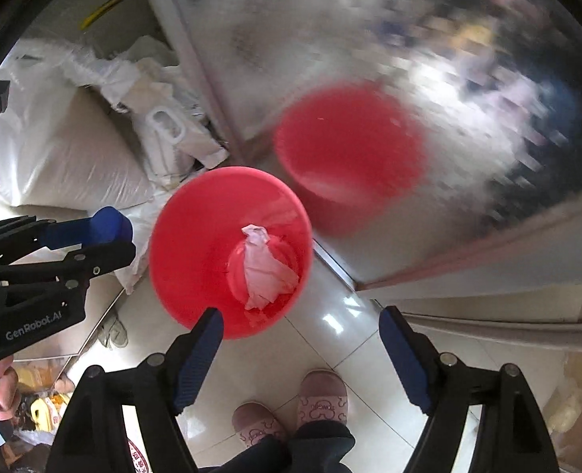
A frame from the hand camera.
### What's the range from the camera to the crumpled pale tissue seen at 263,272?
44 centimeters

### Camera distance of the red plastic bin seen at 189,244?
36 centimeters

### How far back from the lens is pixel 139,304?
49 centimeters

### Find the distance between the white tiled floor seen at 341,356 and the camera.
45 centimeters

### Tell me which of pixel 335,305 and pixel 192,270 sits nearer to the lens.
Pixel 192,270

